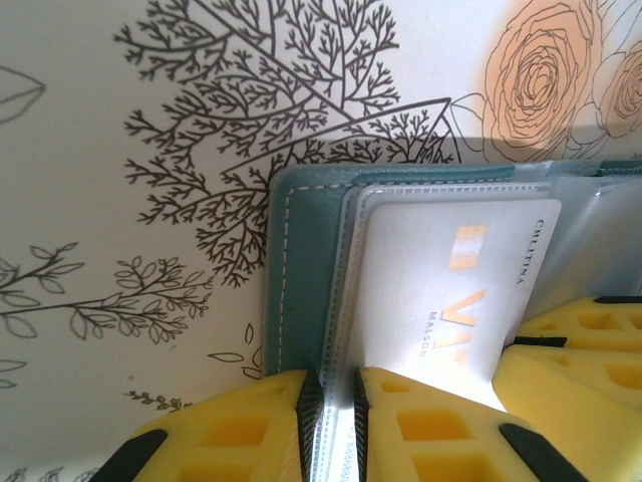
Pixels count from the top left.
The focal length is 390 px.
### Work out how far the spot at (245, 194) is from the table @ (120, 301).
2.8 cm

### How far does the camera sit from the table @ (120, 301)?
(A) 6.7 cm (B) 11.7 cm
(A) 6.7 cm

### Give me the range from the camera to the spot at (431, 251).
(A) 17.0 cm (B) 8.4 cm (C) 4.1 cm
(B) 8.4 cm

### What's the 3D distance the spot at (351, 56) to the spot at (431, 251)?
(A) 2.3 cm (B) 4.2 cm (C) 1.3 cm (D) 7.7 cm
(B) 4.2 cm

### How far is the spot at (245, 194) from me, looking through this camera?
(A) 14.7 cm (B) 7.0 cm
(B) 7.0 cm

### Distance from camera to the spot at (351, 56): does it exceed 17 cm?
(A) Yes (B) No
(B) No

